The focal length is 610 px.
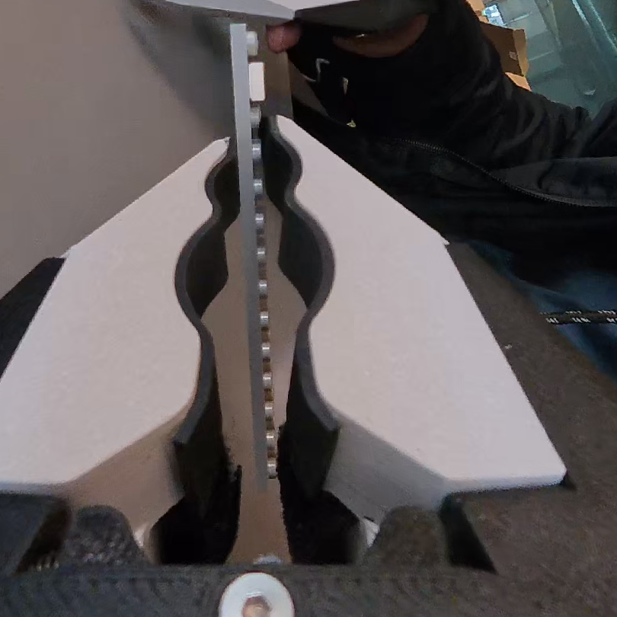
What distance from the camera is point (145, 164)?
201 millimetres

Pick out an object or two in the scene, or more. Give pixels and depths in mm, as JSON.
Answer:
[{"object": "long grey studded plate", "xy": [250, 228], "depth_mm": 137}]

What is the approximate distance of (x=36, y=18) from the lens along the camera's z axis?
0.161 meters

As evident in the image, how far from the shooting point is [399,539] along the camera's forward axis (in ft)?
0.212

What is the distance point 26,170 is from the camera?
5.79 inches

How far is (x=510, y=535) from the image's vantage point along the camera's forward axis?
6.7cm
